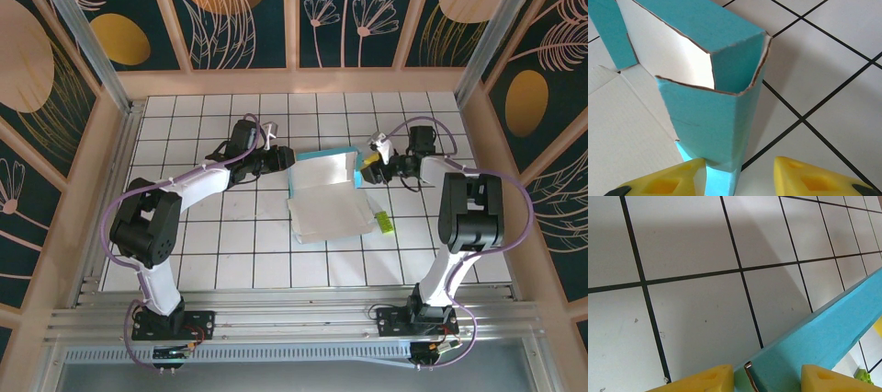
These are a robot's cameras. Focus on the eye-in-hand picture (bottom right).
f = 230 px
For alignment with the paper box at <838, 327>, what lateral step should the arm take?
Right by 4.1 centimetres
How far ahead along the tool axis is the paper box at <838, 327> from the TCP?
3.6 centimetres
